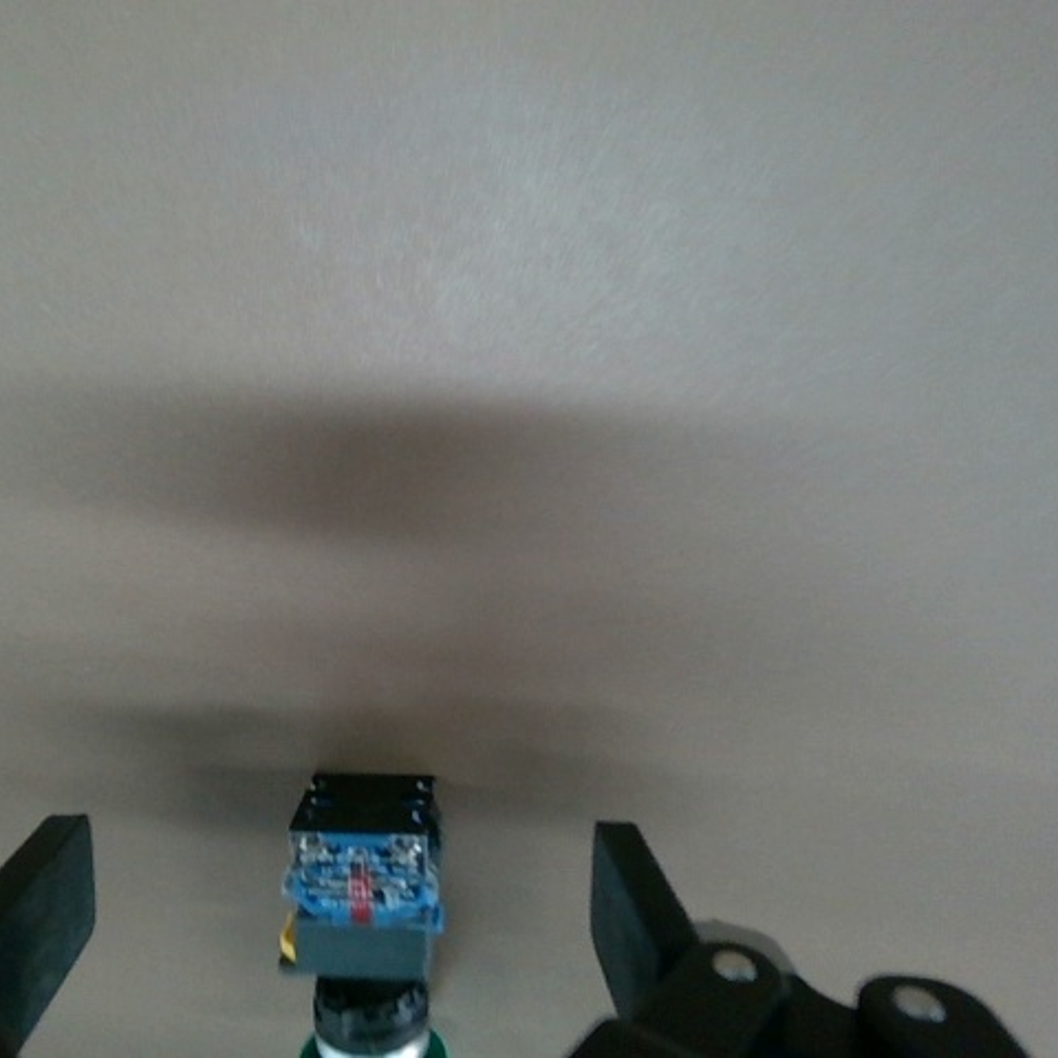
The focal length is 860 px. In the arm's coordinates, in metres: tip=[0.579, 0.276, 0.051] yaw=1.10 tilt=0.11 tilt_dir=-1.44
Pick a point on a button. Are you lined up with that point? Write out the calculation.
Button: at (362, 893)
Spot straight below the gripper: (382, 724)
Error right in the picture ~ -0.002 m
Error up in the picture ~ -0.028 m
Picture right, in the arm's axes = (cos(yaw), sin(yaw)) = (cos(1.10), sin(1.10)) = (0.454, 0.891)
Picture up, in the arm's axes = (-sin(yaw), cos(yaw)) = (-0.891, 0.454)
Move = error right * picture right + error up * picture up = -0.002 * (0.454, 0.891) + (-0.028) * (-0.891, 0.454) = (0.024, -0.014) m
Goal = tip + move = (0.579, 0.276) + (0.024, -0.014) = (0.603, 0.262) m
Length of the move = sqrt(0.024**2 + (-0.014)**2) = 0.028 m
Lined up (within 0.02 m)? 0.028 >= 0.02, so no
